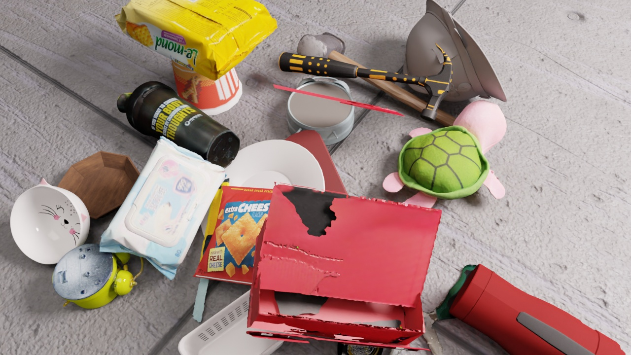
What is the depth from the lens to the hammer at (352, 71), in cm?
84.3
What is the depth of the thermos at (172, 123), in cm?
75.9
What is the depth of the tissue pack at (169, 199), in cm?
64.9
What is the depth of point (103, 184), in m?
0.727
